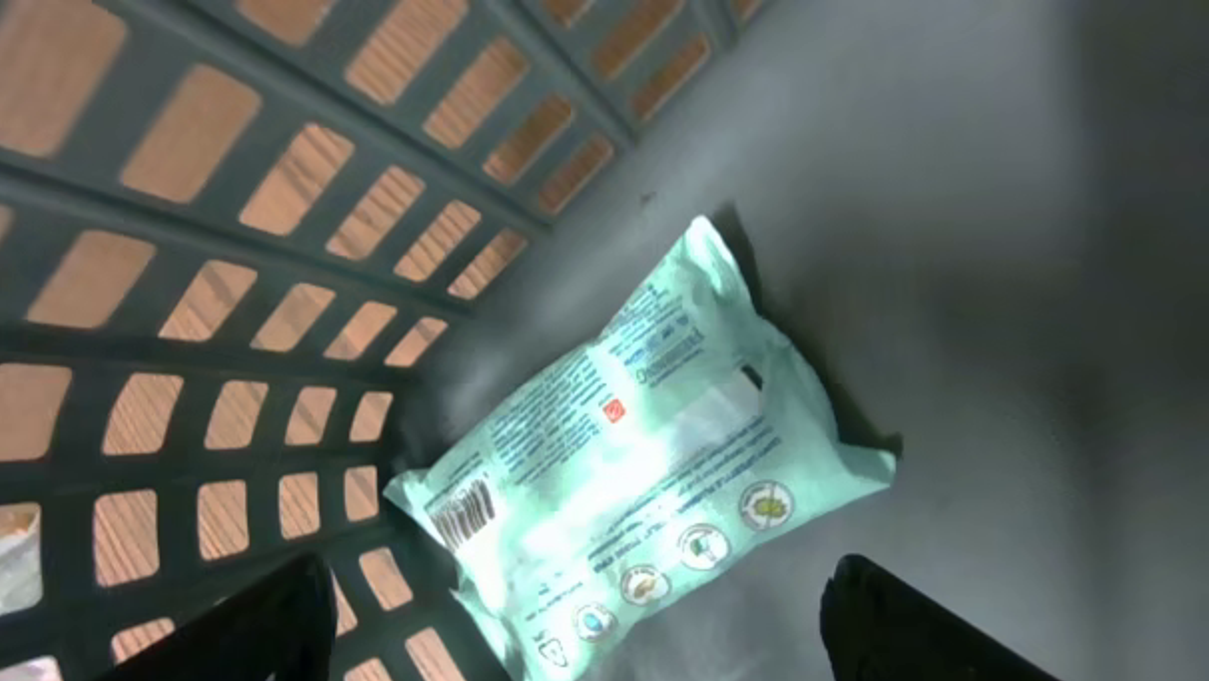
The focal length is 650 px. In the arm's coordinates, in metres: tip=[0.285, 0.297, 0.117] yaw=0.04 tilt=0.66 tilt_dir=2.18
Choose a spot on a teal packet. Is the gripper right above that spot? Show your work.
Teal packet: pixel (657, 456)
Where the gripper would land: (684, 520)
Offset right in the picture: about -0.006 m
Offset up in the picture: about 0.015 m
Picture right, in the arm's axes = (cos(yaw), sin(yaw)) = (cos(0.04), sin(0.04)) = (0.999, 0.040)
Picture up, in the arm's axes = (-sin(yaw), cos(yaw)) = (-0.040, 0.999)
Move = offset right * picture right + offset up * picture up = -0.006 * (0.999, 0.040) + 0.015 * (-0.040, 0.999) = (-0.007, 0.015) m
Target = tip + move = (0.285, 0.297) + (-0.007, 0.015) = (0.278, 0.312) m
Length of the move = sqrt((-0.007)^2 + 0.015^2) = 0.017 m
Lined up (within 0.02 m)? 0.017 < 0.02, so yes
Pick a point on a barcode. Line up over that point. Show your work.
Barcode: pixel (465, 516)
Where the gripper would land: (684, 520)
Offset right in the picture: about -0.065 m
Offset up in the picture: about -0.003 m
Picture right, in the arm's axes = (cos(yaw), sin(yaw)) = (cos(0.04), sin(0.04)) = (0.999, 0.040)
Picture up, in the arm's axes = (-sin(yaw), cos(yaw)) = (-0.040, 0.999)
Move = offset right * picture right + offset up * picture up = -0.065 * (0.999, 0.040) + (-0.003) * (-0.040, 0.999) = (-0.065, -0.006) m
Target = tip + move = (0.285, 0.297) + (-0.065, -0.006) = (0.220, 0.291) m
Length of the move = sqrt((-0.065)^2 + (-0.006)^2) = 0.065 m
Lined up before moving (within 0.02 m)? 0.065 >= 0.02, so no
